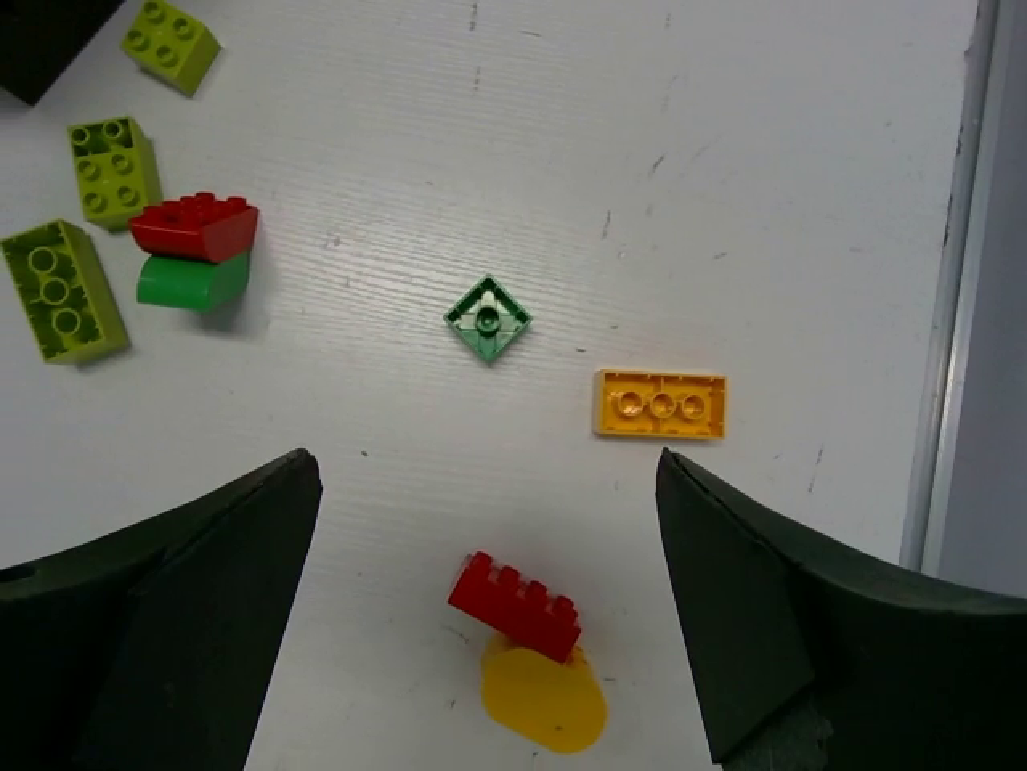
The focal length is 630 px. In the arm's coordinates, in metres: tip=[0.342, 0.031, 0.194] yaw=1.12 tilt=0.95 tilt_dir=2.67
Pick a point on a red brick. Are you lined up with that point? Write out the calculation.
Red brick: pixel (514, 607)
Going straight down, the gripper lands at: (489, 446)
Offset right in the image ≈ 0.013 m
Offset up in the image ≈ -0.078 m
Image right, in the arm's axes = (cos(yaw), sin(yaw)) = (cos(1.12), sin(1.12)) = (0.436, 0.900)
Image up, in the arm's axes = (-sin(yaw), cos(yaw)) = (-0.900, 0.436)
Move = offset right · image right + offset up · image up = 0.013 · (0.436, 0.900) + (-0.078) · (-0.900, 0.436) = (0.076, -0.022) m
Goal = tip + move = (0.342, 0.031) + (0.076, -0.022) = (0.418, 0.009) m
Distance to move = √(0.076² + (-0.022)²) = 0.079 m
Lined up (within 0.02 m)? 0.079 ≥ 0.02, so no
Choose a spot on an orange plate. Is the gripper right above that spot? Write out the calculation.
Orange plate: pixel (660, 403)
Going straight down, the gripper lands at: (489, 446)
Offset right in the image ≈ 0.089 m
Offset up in the image ≈ 0.023 m
Image right, in the arm's axes = (cos(yaw), sin(yaw)) = (cos(1.12), sin(1.12)) = (0.436, 0.900)
Image up, in the arm's axes = (-sin(yaw), cos(yaw)) = (-0.900, 0.436)
Move = offset right · image right + offset up · image up = 0.089 · (0.436, 0.900) + 0.023 · (-0.900, 0.436) = (0.018, 0.090) m
Goal = tip + move = (0.342, 0.031) + (0.018, 0.090) = (0.360, 0.121) m
Distance to move = √(0.018² + 0.090²) = 0.092 m
Lined up (within 0.02 m)? 0.092 ≥ 0.02, so no
